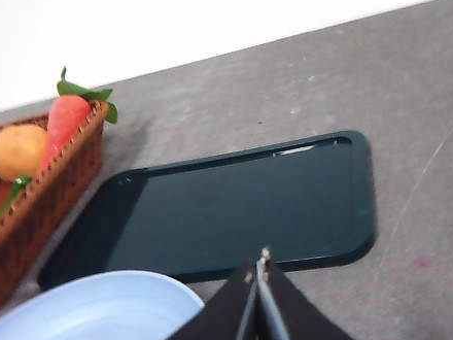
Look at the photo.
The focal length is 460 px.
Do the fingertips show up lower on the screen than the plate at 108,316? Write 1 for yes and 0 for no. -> 0
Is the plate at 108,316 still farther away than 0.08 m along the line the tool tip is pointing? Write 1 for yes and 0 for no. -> 1
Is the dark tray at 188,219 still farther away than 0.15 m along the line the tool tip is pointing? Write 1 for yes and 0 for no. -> 1
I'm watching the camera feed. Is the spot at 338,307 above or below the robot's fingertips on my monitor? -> below
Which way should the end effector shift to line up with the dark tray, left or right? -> left
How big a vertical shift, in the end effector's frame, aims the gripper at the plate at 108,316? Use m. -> down 0.131
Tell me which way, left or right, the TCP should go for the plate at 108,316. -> left
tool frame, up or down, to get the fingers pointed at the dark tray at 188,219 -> down
